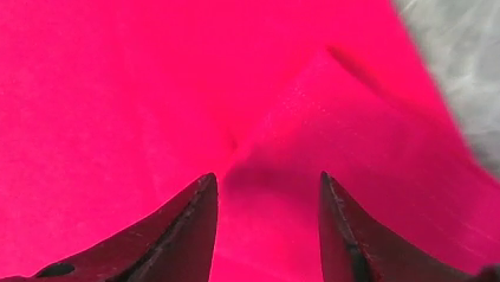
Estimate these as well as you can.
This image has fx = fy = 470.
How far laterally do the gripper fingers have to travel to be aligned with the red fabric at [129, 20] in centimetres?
left: 4.9 cm
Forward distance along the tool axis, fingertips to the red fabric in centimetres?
approximately 5.1 cm
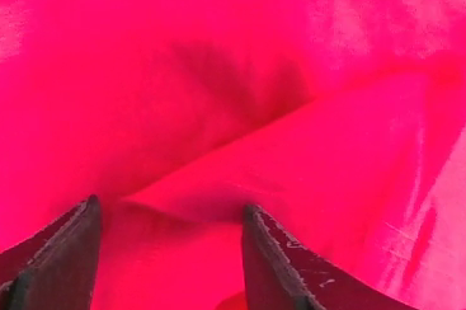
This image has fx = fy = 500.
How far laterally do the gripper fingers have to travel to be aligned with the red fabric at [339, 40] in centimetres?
right: 5.2 cm
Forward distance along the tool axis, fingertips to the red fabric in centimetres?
approximately 4.4 cm
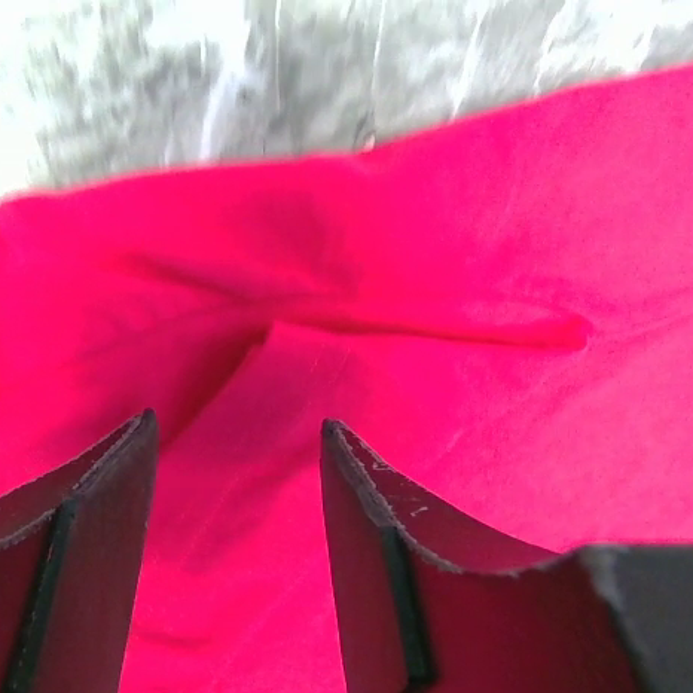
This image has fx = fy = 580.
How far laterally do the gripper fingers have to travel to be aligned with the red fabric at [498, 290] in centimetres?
right: 7.9 cm
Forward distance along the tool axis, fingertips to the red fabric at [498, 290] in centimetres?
approximately 5.1 cm
